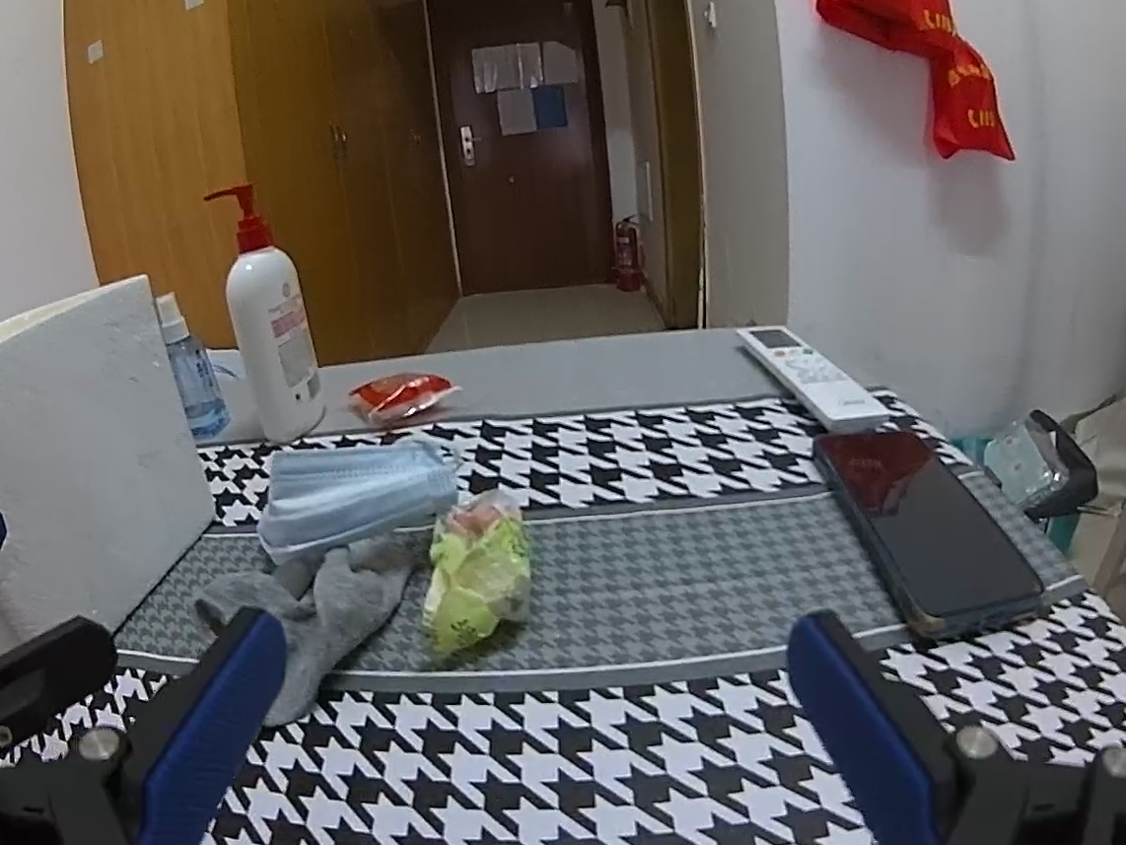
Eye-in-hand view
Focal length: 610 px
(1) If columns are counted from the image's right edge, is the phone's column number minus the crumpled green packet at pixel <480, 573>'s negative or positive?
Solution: negative
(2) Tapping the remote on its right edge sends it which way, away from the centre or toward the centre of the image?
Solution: toward the centre
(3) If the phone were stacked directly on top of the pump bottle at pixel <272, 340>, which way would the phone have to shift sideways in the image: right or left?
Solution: left
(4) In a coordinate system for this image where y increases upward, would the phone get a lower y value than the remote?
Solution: yes
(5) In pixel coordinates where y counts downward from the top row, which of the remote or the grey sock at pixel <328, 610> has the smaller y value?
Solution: the remote
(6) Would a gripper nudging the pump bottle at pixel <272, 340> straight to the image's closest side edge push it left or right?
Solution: left
